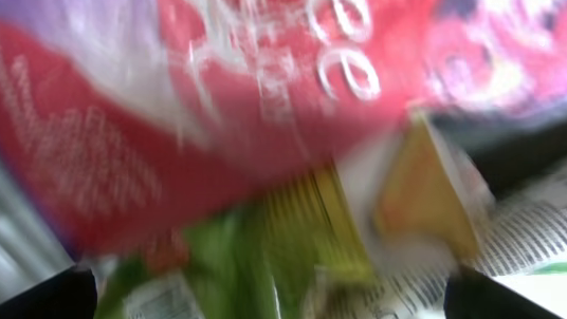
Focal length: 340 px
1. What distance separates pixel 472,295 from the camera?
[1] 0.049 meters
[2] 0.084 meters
[2]
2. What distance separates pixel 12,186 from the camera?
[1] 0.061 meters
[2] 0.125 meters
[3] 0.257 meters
[2]
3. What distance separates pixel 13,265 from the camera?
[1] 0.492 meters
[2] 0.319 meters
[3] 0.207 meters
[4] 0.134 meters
[4]
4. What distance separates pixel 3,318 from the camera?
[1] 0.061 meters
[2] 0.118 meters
[1]
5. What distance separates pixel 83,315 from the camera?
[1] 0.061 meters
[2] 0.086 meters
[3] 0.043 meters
[2]
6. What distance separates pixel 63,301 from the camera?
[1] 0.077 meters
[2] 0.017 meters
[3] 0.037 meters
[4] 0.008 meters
[1]
